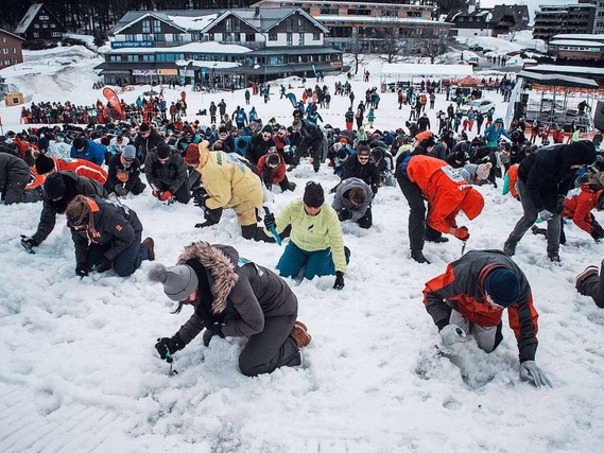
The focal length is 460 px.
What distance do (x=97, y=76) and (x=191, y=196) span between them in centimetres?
4525

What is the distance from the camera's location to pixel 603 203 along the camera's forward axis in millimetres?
6075

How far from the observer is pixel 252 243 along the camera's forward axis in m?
5.75

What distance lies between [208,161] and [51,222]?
6.05 feet

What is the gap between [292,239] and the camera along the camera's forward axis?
4704 mm

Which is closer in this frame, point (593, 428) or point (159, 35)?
point (593, 428)

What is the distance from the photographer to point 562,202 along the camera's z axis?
515 cm

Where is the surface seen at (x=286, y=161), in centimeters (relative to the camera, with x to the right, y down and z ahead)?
(-35, -141, 1000)

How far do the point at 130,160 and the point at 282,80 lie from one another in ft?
109

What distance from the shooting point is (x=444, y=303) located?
3.59 metres

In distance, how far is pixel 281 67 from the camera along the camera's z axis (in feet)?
139

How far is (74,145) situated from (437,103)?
2493 cm

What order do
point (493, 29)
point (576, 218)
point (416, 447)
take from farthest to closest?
point (493, 29) > point (576, 218) > point (416, 447)

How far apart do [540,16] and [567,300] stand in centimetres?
9204

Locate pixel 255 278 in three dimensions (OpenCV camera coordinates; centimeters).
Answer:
(-31, 34, 301)

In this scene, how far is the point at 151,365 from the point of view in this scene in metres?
3.37

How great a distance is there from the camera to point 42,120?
2452cm

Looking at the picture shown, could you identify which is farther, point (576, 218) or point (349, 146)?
point (349, 146)

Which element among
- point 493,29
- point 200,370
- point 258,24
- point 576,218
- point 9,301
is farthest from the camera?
point 493,29

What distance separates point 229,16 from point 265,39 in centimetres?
402

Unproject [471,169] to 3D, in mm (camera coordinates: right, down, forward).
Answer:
(2022, -682, 5428)

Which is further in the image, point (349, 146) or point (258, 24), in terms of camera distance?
point (258, 24)

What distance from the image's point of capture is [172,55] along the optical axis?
4254 cm
